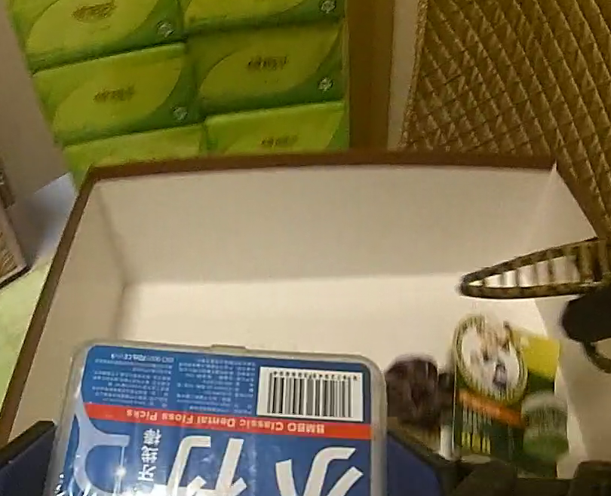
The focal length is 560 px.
greater camera distance (the spot at pixel column 270, row 430, the spot at pixel column 294, row 178): spot at pixel column 294, row 178
depth reading for the spot at pixel column 168, row 142 (centimetres): 49
Distance (the spot at pixel column 322, row 9, the spot at pixel column 270, row 430) (centimetres): 39
the spot at pixel column 322, row 9 observed depth (centimetres): 43
camera-to-spot at pixel column 278, row 344 distance (centimetres): 40
depth at the spot at pixel column 480, row 314 (centimetres): 42
the spot at pixel column 360, row 286 distance from lens (centimetres): 44
line length the spot at pixel column 278, row 344 to the spot at pixel column 480, row 314 (centimetres): 16
